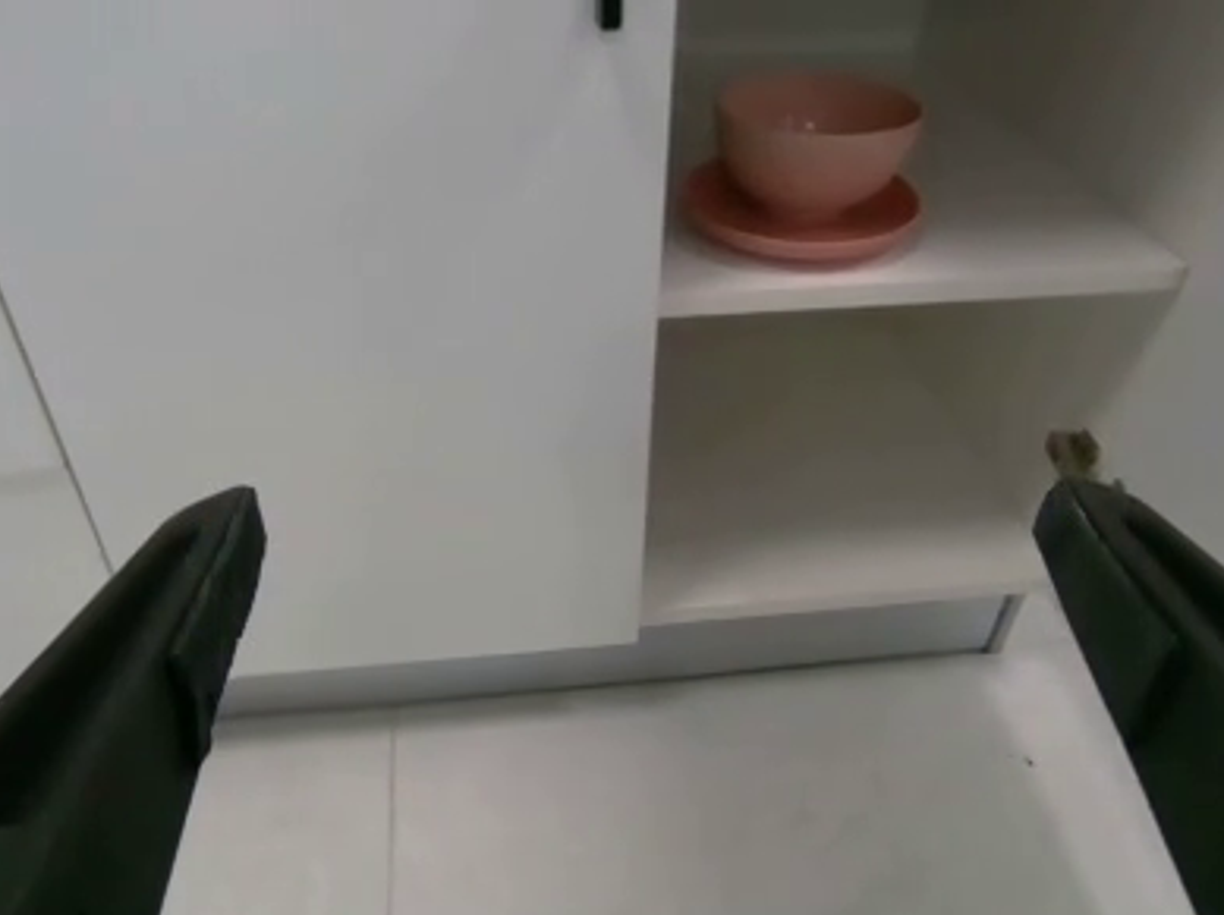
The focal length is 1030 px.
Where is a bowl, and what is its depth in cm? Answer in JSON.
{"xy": [829, 143], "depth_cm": 67.1}
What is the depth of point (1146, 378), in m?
0.75
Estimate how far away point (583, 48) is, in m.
0.54
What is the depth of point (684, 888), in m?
0.80
